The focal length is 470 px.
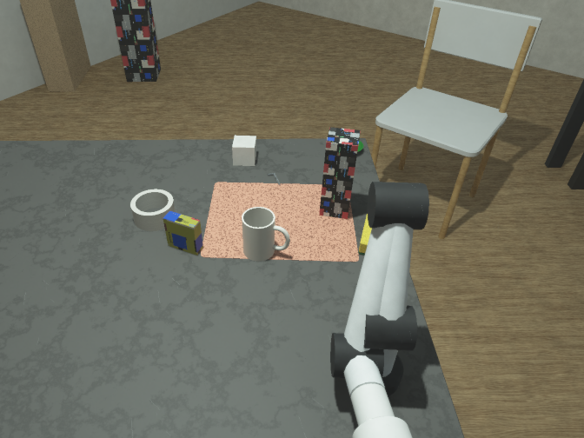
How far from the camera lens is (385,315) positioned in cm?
70.9

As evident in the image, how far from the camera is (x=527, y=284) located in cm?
196.4

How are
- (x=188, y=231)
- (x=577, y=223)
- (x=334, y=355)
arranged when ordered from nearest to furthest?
1. (x=334, y=355)
2. (x=188, y=231)
3. (x=577, y=223)

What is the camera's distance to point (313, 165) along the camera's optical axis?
1.304 metres

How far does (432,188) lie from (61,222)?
6.062ft

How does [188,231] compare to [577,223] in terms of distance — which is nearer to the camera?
[188,231]

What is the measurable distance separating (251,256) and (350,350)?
36.0 cm

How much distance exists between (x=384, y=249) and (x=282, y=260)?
1.215 ft

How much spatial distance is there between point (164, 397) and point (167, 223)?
36.6 cm

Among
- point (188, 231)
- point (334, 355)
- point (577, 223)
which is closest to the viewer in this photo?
point (334, 355)

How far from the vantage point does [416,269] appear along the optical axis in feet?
6.563

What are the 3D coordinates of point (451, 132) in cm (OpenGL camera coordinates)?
(64.1, 34.9, -195.3)

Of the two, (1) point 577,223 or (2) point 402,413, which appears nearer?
(2) point 402,413

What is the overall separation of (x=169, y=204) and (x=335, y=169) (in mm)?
387

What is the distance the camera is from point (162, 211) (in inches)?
41.70

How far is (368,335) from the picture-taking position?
2.309ft

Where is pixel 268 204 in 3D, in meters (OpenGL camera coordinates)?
(-0.057, 0.035, -1.167)

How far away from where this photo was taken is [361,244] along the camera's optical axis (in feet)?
3.370

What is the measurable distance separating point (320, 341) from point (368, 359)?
6.59 inches

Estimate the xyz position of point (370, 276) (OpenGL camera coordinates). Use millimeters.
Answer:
(115, -85, -704)

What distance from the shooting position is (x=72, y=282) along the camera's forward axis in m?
0.951

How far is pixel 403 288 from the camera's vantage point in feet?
2.309
